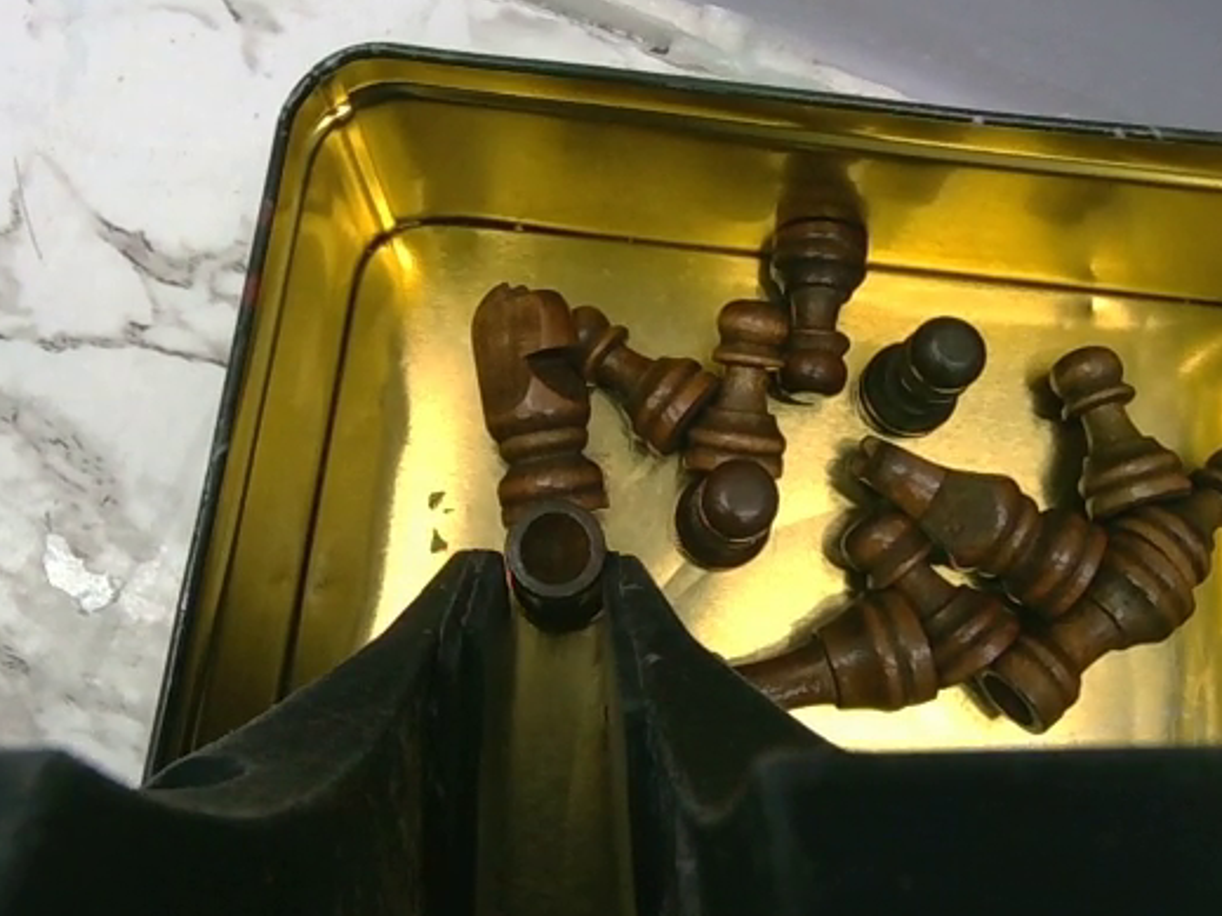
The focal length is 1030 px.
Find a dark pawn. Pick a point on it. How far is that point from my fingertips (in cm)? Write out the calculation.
Where the fingertips would meet: at (550, 576), depth ≈ 14.9 cm
Dark pawn: at (924, 368), depth ≈ 15.1 cm
Ahead = object depth - fingertip depth = 15.1 - 14.9 = 0.2 cm
Right of the fingertips ≈ 5.5 cm
Down from the fingertips ≈ -3.0 cm
Distance = sqrt(ahead^2 + right^2 + down^2) = sqrt(0.2^2 + 5.5^2 + (-3.0)^2) = 6.3 cm
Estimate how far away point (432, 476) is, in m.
0.17
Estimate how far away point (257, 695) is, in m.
0.14
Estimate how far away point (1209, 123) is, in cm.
18.6
